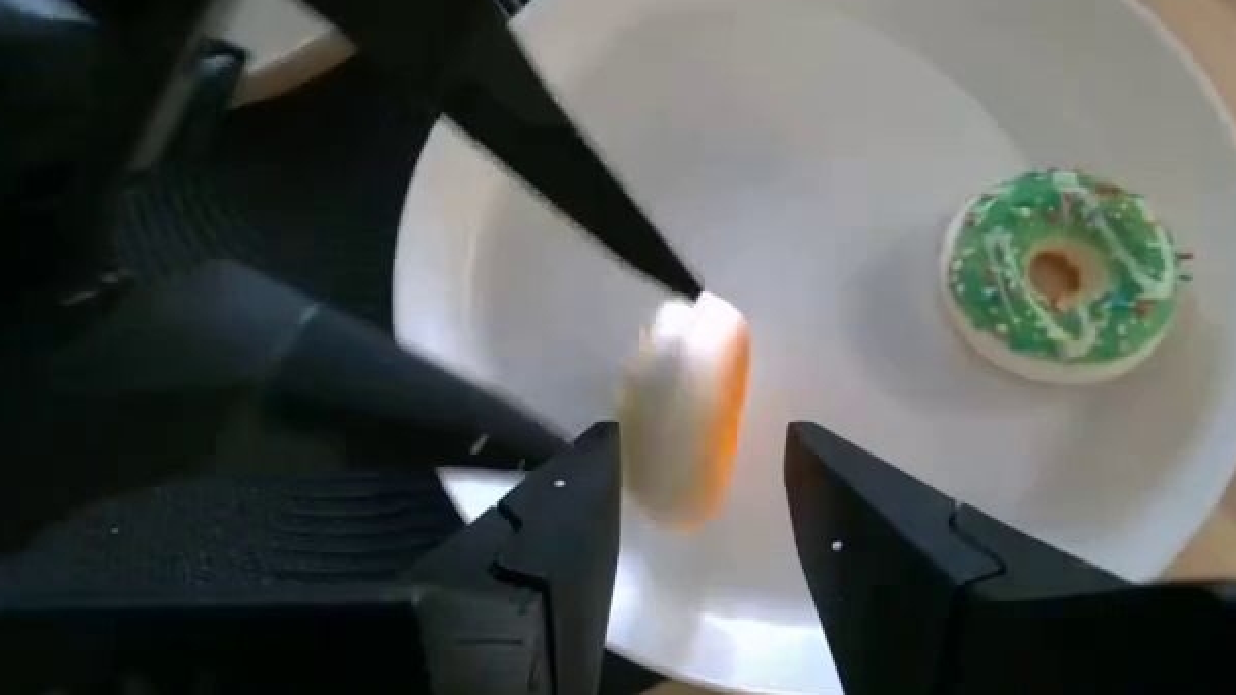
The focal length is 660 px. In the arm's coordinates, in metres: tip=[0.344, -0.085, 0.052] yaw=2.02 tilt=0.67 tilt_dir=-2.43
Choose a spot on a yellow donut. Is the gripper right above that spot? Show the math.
Yellow donut: pixel (687, 406)
Spot straight below the gripper: (723, 459)
Error right in the picture ~ -0.006 m
Error up in the picture ~ 0.009 m
Picture right, in the arm's axes = (cos(yaw), sin(yaw)) = (cos(2.02), sin(2.02)) = (-0.434, 0.901)
Picture up, in the arm's axes = (-sin(yaw), cos(yaw)) = (-0.901, -0.434)
Move = error right * picture right + error up * picture up = -0.006 * (-0.434, 0.901) + 0.009 * (-0.901, -0.434) = (-0.006, -0.009) m
Goal = tip + move = (0.344, -0.085) + (-0.006, -0.009) = (0.338, -0.094) m
Distance to move = sqrt((-0.006)**2 + (-0.009)**2) = 0.011 m
Lined up (within 0.02 m)? 0.011 < 0.02, so yes
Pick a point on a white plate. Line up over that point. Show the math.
White plate: pixel (844, 88)
Spot straight below the gripper: (723, 459)
Error right in the picture ~ 0.033 m
Error up in the picture ~ 0.104 m
Picture right, in the arm's axes = (cos(yaw), sin(yaw)) = (cos(2.02), sin(2.02)) = (-0.434, 0.901)
Picture up, in the arm's axes = (-sin(yaw), cos(yaw)) = (-0.901, -0.434)
Move = error right * picture right + error up * picture up = 0.033 * (-0.434, 0.901) + 0.104 * (-0.901, -0.434) = (-0.108, -0.015) m
Goal = tip + move = (0.344, -0.085) + (-0.108, -0.015) = (0.236, -0.100) m
Distance to move = sqrt((-0.108)**2 + (-0.015)**2) = 0.109 m
Already lined up (within 0.02 m)? 0.109 >= 0.02, so no
